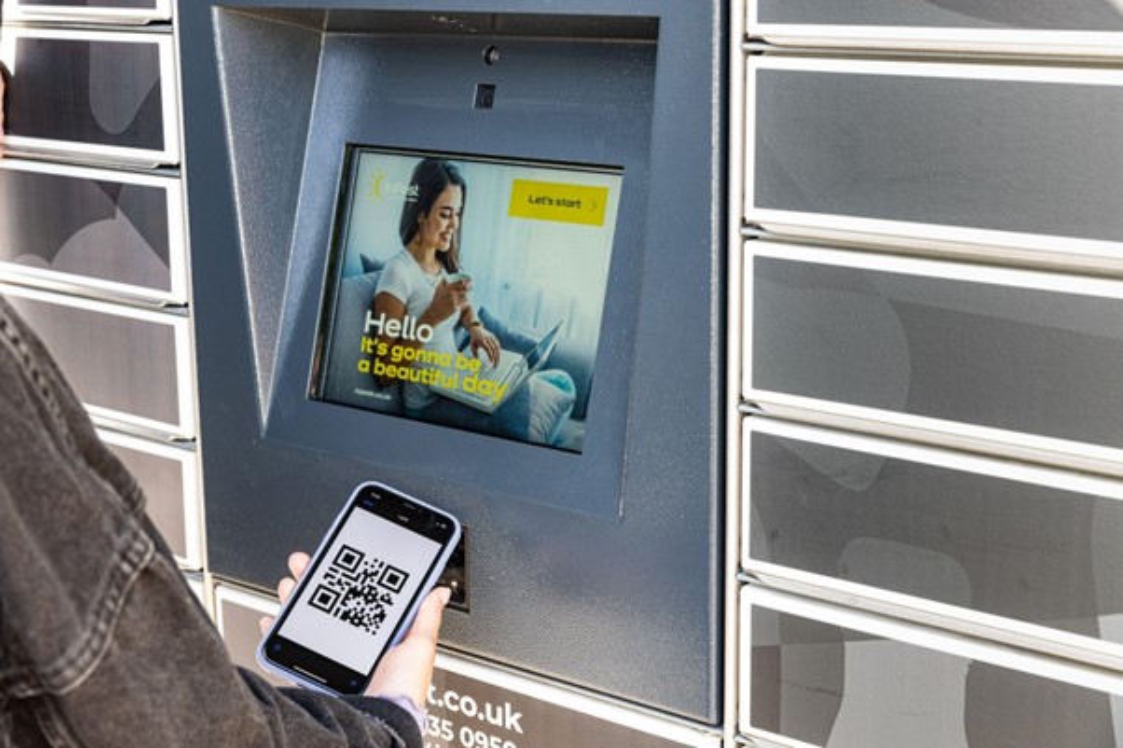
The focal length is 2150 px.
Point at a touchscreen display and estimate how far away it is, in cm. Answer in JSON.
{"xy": [469, 291], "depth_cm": 163.3}
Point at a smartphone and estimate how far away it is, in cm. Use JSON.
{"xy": [360, 590], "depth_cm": 159.5}
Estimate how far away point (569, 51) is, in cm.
158.0
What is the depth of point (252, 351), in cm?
171.8
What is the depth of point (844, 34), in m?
1.398
